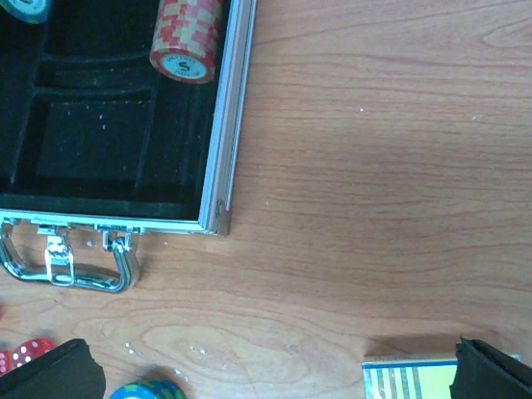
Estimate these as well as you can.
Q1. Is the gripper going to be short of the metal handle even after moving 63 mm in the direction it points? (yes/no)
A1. yes

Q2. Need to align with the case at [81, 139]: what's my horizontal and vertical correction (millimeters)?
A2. 135 mm to the left and 14 mm up

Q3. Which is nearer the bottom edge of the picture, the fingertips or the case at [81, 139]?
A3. the fingertips

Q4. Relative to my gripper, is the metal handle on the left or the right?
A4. left

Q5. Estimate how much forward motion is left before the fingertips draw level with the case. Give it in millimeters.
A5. 185 mm

